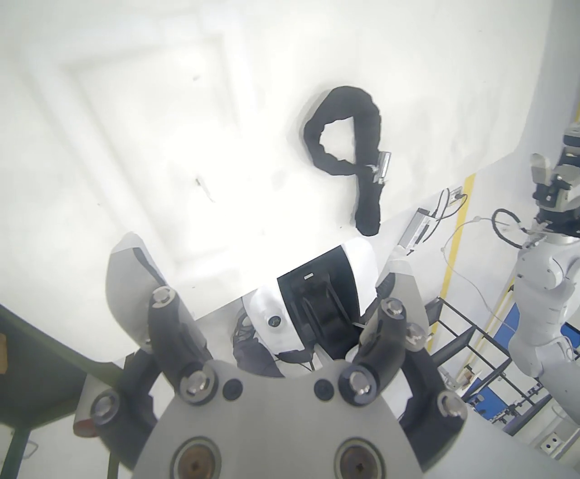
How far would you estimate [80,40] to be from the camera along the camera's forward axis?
15.1 cm

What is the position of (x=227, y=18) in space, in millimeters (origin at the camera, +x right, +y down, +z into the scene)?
(-51, -205, 188)

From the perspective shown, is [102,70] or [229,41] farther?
[229,41]

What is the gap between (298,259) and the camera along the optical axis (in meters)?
0.390

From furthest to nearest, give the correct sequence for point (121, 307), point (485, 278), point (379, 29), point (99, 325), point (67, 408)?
point (485, 278) → point (67, 408) → point (99, 325) → point (379, 29) → point (121, 307)

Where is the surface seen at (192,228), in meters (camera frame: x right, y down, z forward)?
(-0.112, -0.013, 0.270)

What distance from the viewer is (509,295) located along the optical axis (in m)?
3.214

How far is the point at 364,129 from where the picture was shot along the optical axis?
28.5cm

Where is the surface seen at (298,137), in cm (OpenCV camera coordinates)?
(2.1, -13.0, 27.3)

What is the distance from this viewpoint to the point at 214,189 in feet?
0.843

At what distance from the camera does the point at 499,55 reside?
323mm

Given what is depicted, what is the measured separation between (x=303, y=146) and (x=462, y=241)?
7.075 ft

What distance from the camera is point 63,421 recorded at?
539mm

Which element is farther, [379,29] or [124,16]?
[379,29]

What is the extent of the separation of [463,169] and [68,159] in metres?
0.645

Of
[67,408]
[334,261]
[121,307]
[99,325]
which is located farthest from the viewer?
[334,261]

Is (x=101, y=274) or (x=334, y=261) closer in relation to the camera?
(x=101, y=274)

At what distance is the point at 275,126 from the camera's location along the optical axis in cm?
25.6

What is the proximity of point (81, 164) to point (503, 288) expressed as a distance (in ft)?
14.784

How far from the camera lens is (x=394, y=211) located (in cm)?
42.5

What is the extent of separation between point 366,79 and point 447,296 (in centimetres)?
273.4

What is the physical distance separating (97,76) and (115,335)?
0.338 m

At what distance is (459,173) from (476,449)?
1.738 feet
